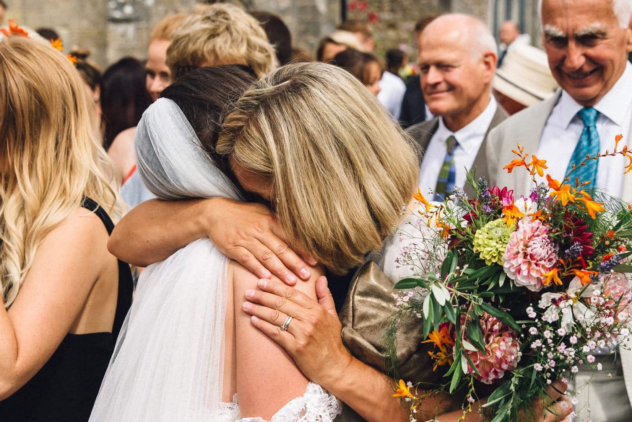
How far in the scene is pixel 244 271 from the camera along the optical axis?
202cm

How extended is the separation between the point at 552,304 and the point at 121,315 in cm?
138

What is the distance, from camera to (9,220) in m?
2.54

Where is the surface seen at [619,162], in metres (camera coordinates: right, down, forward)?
(1.05, -0.17, 3.02)

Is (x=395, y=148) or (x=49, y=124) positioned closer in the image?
(x=395, y=148)

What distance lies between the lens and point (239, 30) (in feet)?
11.8

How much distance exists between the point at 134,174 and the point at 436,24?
174cm

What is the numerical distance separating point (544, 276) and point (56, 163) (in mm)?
1517

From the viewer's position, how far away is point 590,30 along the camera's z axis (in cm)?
304

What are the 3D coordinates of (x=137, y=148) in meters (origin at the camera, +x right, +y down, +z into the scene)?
(-0.46, -0.16, 2.25)

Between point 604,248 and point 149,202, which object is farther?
point 149,202

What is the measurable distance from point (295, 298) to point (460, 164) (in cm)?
264

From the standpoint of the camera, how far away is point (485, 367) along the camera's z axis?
1940 millimetres

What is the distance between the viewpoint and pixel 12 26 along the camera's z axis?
3.42 m

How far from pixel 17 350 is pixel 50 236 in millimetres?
364

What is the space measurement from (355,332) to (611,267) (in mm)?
595

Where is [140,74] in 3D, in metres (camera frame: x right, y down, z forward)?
(-1.05, -0.81, 5.20)

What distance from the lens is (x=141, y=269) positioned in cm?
350

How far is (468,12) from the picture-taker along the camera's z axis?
1995cm

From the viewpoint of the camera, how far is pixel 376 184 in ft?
6.56

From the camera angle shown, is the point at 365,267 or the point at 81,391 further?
the point at 81,391
